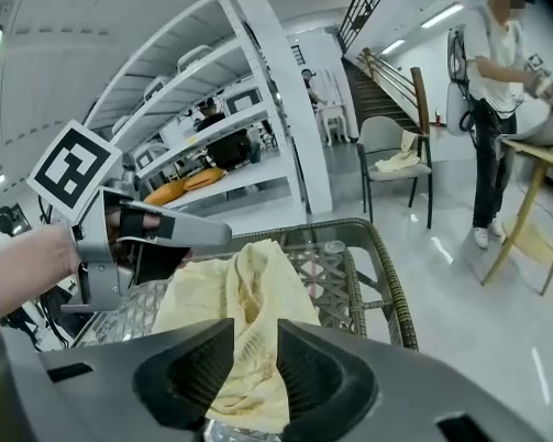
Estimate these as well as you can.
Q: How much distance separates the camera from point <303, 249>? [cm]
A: 30.0 cm
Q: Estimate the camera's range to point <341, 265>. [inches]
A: 9.4 in
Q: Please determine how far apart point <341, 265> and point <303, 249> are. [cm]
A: 7.9 cm
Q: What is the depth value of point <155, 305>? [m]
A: 0.264 m
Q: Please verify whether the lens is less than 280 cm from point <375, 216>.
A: Yes
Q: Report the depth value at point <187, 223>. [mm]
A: 138 mm
